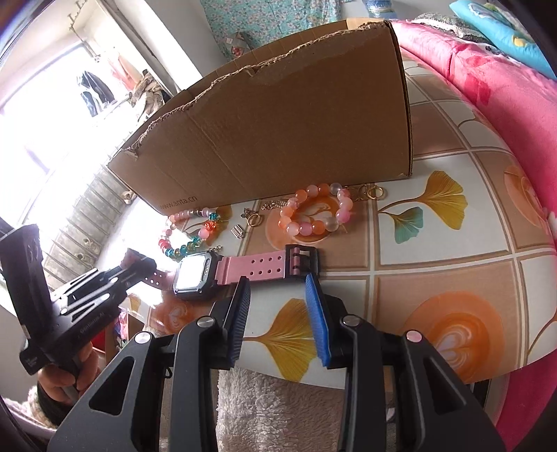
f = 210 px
[request] camera to pixel [259, 153] distance pls
Measure in cm. Round it. Answer in JSON.
[reply] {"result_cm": 15}
[request] Camera-to-pixel [243, 140] range in cm? Round it. Answer in JSON.
[reply] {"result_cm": 14}
[request] Please tell me the depth of pixel [259, 292] as seen from the camera. Measure in cm. Round it. Answer in JSON.
[reply] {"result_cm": 14}
